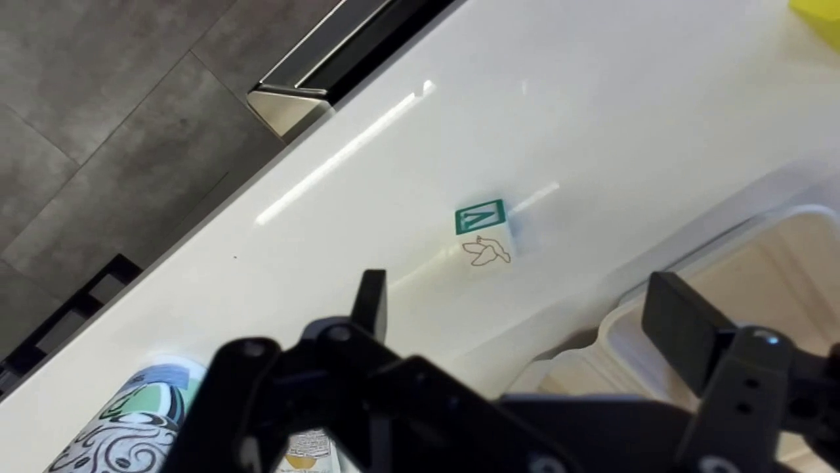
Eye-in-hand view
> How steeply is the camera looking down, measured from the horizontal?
~59 degrees
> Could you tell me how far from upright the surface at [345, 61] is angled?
~86 degrees
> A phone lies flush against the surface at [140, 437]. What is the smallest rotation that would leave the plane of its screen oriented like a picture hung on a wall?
~5 degrees
